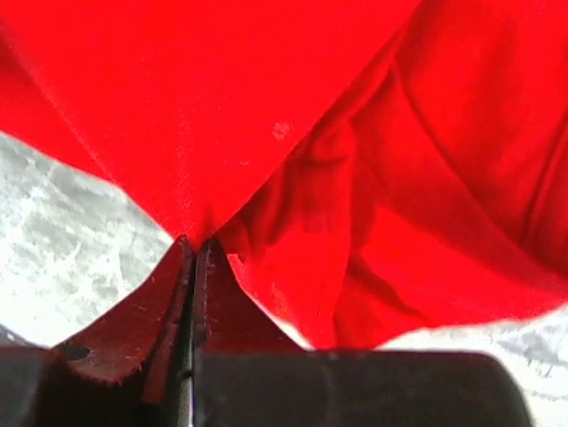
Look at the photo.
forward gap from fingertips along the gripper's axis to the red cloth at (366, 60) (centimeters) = 2.2
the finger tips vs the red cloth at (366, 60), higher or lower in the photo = lower
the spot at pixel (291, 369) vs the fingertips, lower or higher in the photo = lower
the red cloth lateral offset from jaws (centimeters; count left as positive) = -3.9
